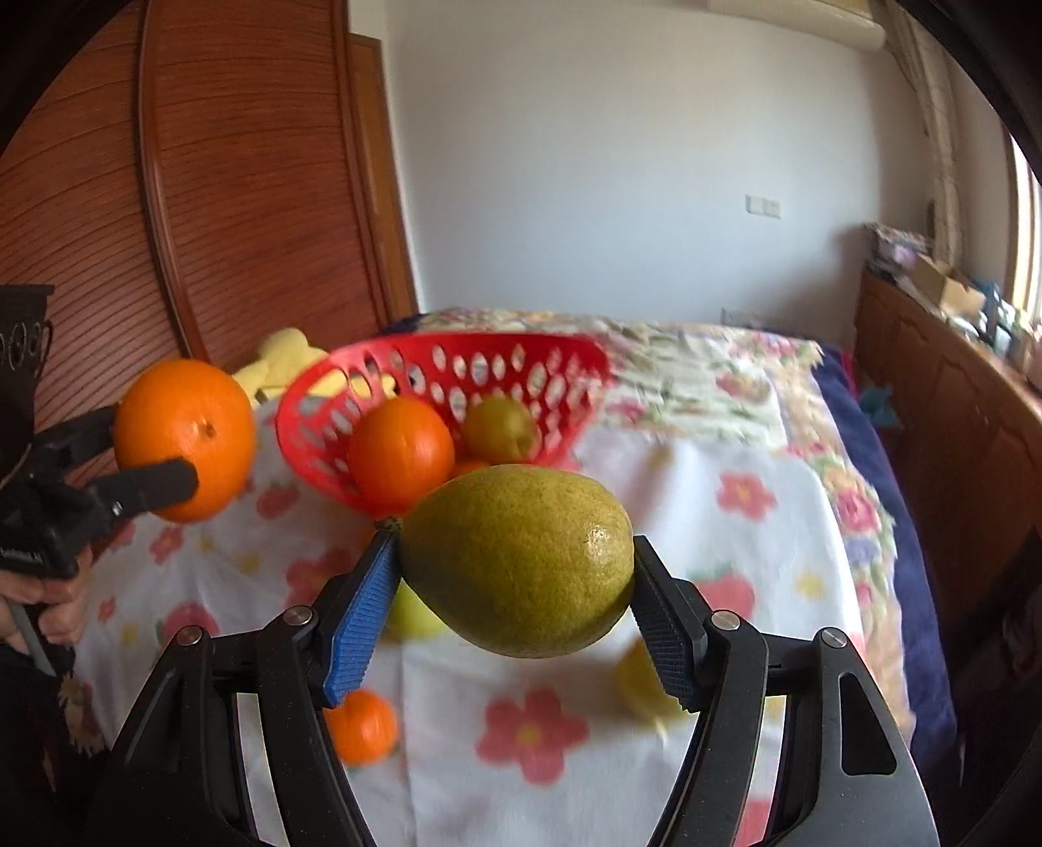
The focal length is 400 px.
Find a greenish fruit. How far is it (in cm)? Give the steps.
Pixel: (499, 427)
Endpoints: (460, 429), (537, 429)
Apparent size = 537 - 460 = 77 px
Real size ~ 6.1 cm
Distance = focal length * real size / apparent size = 400 * 6.1 / 77 = 31.7 cm
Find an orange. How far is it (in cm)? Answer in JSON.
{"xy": [186, 440], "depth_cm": 12.2}
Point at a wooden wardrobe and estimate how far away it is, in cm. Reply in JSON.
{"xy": [248, 196], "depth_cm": 71.5}
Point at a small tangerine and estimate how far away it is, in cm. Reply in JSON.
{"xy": [362, 727], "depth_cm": 13.9}
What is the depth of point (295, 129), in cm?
76.2
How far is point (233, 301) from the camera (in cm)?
76.7
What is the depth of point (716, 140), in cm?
127.8
